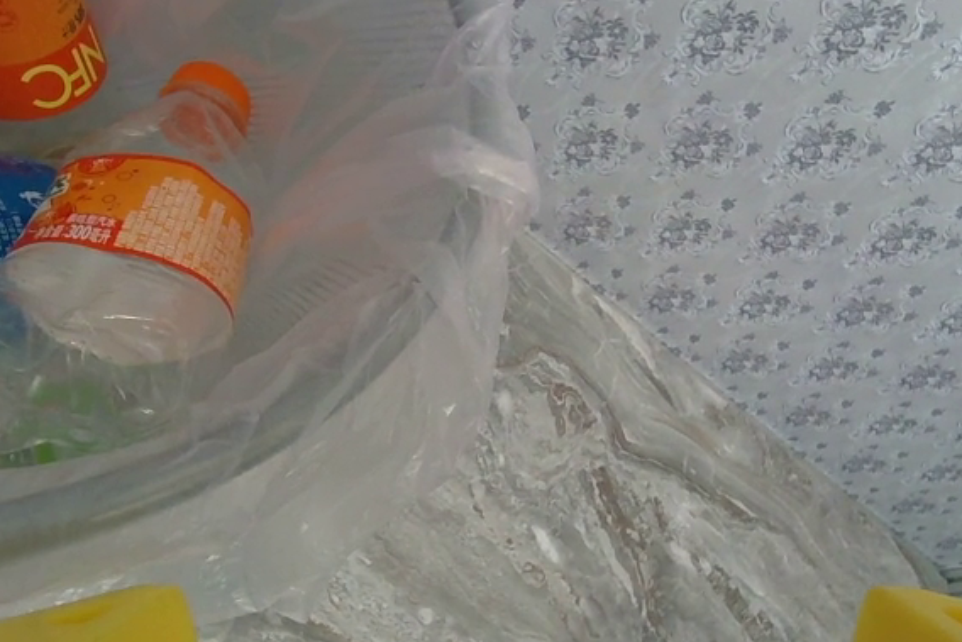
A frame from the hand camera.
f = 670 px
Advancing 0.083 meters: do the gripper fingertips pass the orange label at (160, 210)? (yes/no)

No

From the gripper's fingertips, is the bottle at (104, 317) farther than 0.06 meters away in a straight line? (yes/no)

Yes

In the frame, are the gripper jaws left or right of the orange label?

right

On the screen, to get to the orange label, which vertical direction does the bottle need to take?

up

